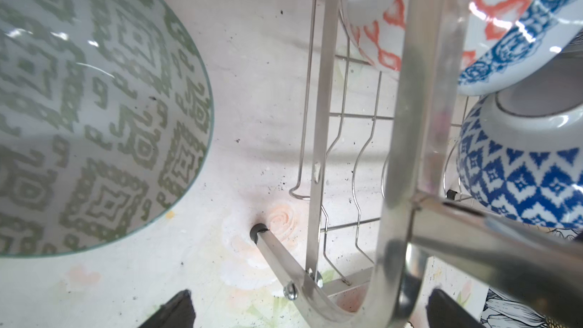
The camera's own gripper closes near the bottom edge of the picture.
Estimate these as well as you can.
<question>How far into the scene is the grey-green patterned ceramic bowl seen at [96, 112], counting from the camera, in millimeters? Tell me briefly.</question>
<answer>143 mm from the camera.</answer>
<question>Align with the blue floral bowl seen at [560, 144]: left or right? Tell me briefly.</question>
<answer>Easy: right.</answer>
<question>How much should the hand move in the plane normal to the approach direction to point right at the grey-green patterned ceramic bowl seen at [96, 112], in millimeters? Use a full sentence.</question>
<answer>It's 126 mm left and 52 mm up in the gripper's frame.</answer>
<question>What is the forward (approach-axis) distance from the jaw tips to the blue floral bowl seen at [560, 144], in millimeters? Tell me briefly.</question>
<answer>60 mm along the approach axis.</answer>
